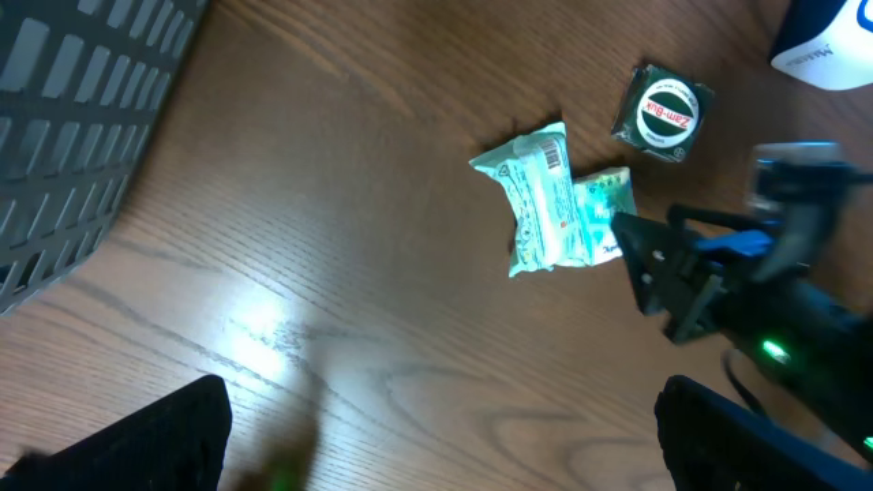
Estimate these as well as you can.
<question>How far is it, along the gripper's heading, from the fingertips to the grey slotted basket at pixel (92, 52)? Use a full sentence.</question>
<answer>Moving straight along its axis, the tool tip reaches the level of the grey slotted basket at pixel (92, 52) after 147 millimetres.</answer>
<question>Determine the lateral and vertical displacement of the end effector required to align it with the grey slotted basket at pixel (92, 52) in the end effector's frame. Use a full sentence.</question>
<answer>The in-plane displacement from the gripper axis to the grey slotted basket at pixel (92, 52) amounts to 158 millimetres left and 64 millimetres up.</answer>
